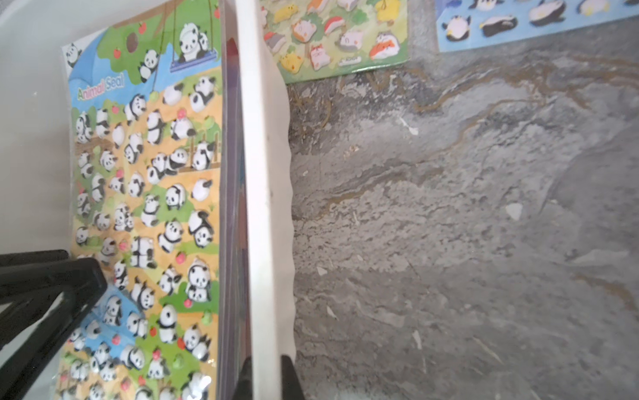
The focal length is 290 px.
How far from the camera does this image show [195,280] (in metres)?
0.100

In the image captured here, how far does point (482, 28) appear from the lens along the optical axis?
13.6cm

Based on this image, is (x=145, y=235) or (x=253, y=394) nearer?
(x=253, y=394)

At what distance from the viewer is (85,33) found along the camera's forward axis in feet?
0.420

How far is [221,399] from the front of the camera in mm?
93

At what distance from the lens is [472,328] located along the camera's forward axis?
0.398 feet

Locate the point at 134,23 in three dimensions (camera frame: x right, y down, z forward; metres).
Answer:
(-0.081, -0.072, 0.118)

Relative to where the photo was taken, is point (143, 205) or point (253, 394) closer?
point (253, 394)

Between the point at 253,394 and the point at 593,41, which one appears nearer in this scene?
the point at 253,394

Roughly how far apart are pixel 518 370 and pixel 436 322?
2.9 centimetres

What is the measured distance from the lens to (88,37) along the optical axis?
0.411ft

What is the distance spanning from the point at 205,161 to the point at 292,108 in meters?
0.064

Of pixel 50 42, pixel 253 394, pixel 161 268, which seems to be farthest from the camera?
pixel 50 42

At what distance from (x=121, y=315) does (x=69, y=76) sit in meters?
0.112

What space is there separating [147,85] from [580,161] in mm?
169

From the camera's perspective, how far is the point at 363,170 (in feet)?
0.457

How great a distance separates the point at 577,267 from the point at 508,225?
23mm

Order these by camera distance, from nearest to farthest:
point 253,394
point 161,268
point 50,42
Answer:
1. point 253,394
2. point 161,268
3. point 50,42

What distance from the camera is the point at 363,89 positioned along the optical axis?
5.68 inches

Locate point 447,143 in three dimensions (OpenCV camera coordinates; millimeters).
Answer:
(52, -22, 133)

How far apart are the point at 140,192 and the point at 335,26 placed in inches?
4.70

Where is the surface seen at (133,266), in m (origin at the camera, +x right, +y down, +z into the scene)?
(-0.078, 0.026, 0.109)

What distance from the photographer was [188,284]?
0.101 metres
